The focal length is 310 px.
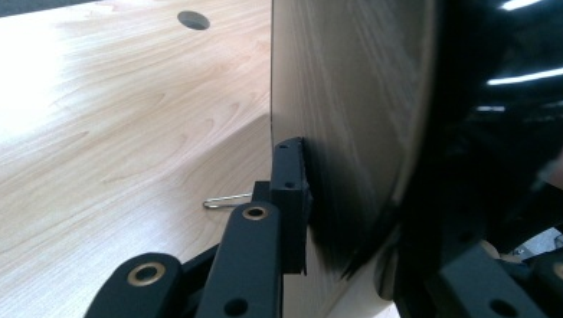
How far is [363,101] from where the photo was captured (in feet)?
0.197

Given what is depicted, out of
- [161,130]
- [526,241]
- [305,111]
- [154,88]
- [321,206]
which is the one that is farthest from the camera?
[526,241]

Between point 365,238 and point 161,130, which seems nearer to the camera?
point 365,238

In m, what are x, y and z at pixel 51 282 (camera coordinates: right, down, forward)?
(-0.169, 0.091, 0.231)

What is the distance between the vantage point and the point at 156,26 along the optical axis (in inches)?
17.67

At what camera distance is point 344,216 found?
0.070 meters

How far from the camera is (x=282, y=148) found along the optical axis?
0.371ft

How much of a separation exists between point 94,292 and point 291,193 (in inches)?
9.04

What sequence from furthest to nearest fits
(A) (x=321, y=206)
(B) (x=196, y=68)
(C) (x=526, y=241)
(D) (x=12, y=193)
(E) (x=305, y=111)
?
(C) (x=526, y=241) > (B) (x=196, y=68) > (D) (x=12, y=193) > (E) (x=305, y=111) > (A) (x=321, y=206)

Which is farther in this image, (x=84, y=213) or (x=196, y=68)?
(x=196, y=68)

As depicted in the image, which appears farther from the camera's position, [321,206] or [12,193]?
[12,193]

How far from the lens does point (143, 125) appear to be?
341mm

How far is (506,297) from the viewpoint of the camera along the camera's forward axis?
52mm

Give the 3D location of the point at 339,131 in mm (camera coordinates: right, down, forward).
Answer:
(14, -6, 74)

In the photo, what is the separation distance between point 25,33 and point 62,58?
51mm

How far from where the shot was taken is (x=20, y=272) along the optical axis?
0.752 feet

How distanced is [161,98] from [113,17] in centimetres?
15.8

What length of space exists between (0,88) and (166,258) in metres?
0.361

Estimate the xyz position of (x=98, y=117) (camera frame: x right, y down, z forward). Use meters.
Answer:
(-0.190, -0.043, 0.328)

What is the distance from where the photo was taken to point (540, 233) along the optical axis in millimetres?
537

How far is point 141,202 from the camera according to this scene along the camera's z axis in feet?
0.954

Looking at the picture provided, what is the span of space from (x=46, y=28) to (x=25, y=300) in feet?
1.032

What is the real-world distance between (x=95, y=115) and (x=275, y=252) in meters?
0.333
